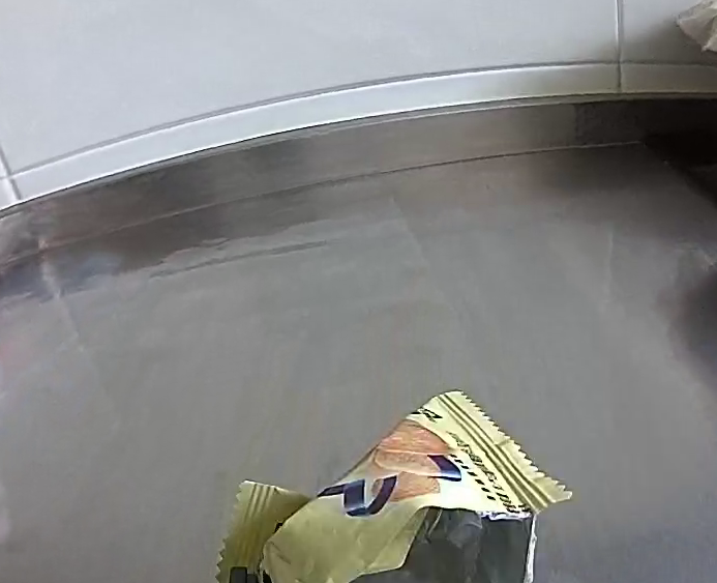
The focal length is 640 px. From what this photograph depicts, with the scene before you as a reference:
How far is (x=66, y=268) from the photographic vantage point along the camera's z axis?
1.683 ft

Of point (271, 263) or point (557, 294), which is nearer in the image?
point (557, 294)

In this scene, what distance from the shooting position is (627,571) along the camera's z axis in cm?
22.5

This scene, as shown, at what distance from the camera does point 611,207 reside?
0.480 m

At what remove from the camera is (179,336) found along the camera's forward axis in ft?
1.312

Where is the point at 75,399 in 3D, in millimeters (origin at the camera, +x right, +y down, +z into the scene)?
(-174, 62, 361)

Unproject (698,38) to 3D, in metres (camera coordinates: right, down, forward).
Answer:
(0.273, -0.214, 0.431)

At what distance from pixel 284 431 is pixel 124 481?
8.7 cm

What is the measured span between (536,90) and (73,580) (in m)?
0.542

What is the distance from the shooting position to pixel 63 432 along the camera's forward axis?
33.6cm

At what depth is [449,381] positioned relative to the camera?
331mm

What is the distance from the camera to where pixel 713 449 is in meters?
0.271

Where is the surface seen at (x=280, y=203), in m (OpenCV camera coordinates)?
(-0.065, -0.077, 0.547)

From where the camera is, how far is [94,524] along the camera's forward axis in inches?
10.85

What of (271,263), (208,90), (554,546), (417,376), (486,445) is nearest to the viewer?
(486,445)

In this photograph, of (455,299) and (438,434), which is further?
(455,299)

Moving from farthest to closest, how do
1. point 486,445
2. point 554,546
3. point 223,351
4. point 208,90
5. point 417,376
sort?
point 208,90
point 223,351
point 417,376
point 554,546
point 486,445

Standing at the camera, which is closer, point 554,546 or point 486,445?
point 486,445

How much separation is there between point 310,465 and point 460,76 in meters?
0.396

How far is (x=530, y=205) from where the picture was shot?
49.4 centimetres

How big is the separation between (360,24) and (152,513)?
0.422 metres

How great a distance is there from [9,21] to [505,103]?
0.439 m

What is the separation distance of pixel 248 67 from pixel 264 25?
4.0cm
